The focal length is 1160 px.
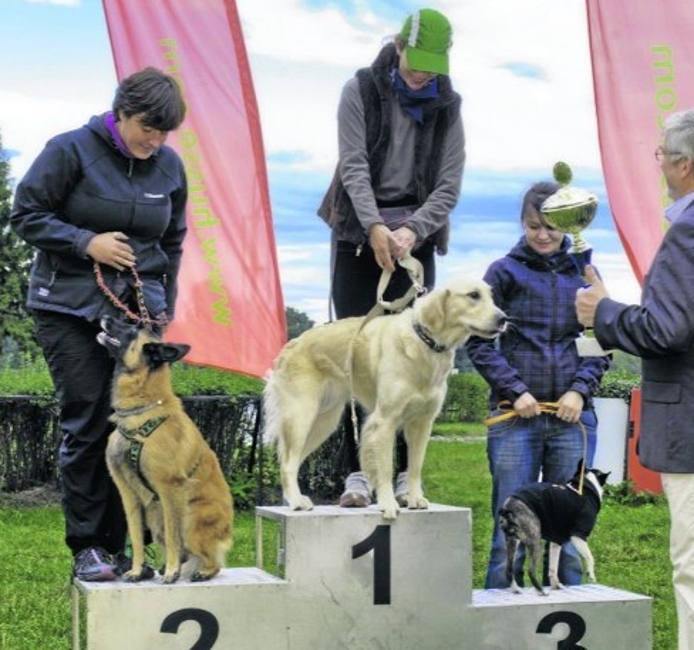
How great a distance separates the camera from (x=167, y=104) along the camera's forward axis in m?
4.40

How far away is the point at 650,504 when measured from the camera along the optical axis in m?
10.8

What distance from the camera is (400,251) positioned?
195 inches

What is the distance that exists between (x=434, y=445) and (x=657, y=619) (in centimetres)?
1191

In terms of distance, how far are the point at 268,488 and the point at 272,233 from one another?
7.53ft

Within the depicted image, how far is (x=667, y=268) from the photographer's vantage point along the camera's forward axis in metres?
3.63

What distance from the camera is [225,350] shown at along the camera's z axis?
10.3 metres

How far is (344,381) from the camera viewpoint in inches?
197

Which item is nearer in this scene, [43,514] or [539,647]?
[539,647]

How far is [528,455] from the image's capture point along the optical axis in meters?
5.11

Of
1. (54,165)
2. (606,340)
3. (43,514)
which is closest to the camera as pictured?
(606,340)

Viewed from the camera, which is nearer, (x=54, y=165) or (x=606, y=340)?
(x=606, y=340)

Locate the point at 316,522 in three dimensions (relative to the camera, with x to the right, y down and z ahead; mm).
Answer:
(-121, 781, 4574)

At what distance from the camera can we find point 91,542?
4.72 meters

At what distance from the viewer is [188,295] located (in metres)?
10.3

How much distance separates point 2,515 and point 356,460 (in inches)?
194

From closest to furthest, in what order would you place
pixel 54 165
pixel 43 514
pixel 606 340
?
1. pixel 606 340
2. pixel 54 165
3. pixel 43 514

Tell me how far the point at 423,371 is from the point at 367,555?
769 millimetres

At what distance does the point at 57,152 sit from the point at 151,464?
126cm

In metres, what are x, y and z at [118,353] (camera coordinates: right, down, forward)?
(-0.85, 0.11, 4.35)

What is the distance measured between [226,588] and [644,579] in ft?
11.6

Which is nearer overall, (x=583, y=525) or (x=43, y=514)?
(x=583, y=525)

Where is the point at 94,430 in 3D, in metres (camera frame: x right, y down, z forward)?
(-1.00, 0.42, 4.63)
